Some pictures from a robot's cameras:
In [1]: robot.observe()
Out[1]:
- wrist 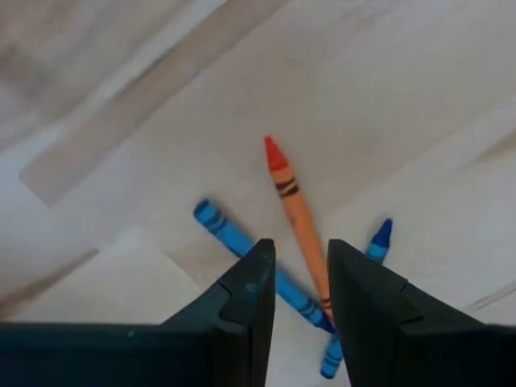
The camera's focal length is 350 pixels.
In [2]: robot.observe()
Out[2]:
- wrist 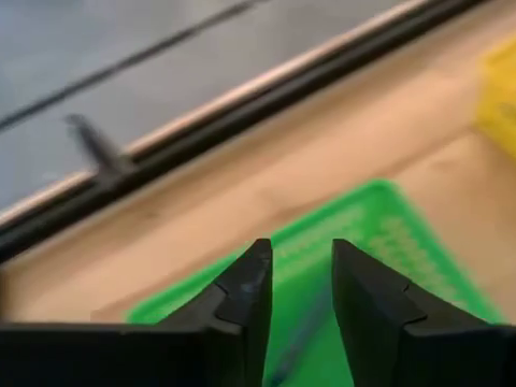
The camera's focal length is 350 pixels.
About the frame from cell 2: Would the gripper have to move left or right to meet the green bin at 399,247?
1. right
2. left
1
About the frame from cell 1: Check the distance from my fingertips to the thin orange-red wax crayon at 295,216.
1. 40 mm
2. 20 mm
1
